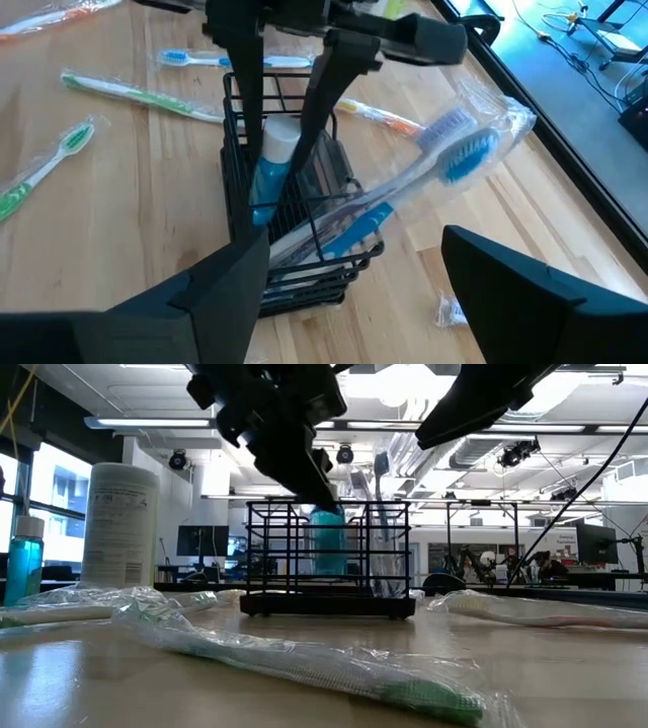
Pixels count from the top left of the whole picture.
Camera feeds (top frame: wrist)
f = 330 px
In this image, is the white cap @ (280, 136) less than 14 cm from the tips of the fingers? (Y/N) Y
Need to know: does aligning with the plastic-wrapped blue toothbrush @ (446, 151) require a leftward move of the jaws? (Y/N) N
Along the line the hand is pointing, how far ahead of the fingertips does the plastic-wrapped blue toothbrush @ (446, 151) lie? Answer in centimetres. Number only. 5.0
